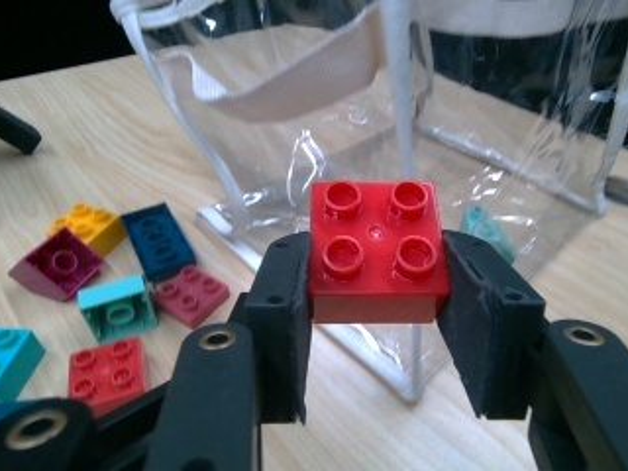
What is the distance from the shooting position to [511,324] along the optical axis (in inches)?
2.68

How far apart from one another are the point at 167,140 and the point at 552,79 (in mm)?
332

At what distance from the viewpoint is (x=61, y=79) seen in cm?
50.4

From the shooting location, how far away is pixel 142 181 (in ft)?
1.165

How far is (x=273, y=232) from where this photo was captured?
0.307 metres

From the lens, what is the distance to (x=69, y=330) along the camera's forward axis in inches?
9.67

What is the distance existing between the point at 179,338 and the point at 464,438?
158 millimetres

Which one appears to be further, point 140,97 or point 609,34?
point 140,97

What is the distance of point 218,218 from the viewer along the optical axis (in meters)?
0.304

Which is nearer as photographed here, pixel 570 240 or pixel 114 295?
pixel 114 295

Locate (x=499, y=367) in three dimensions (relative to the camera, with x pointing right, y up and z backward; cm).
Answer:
(3.2, -2.3, -7.0)

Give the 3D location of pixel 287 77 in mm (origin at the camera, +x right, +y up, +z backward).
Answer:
(-11, 65, -177)

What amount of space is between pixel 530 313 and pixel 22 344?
23.7 centimetres

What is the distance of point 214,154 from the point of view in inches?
10.15

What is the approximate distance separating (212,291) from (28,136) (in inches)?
9.50

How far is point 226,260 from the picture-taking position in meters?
0.289

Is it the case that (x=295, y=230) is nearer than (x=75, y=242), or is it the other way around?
(x=75, y=242)

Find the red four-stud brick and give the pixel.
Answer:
(373, 254)
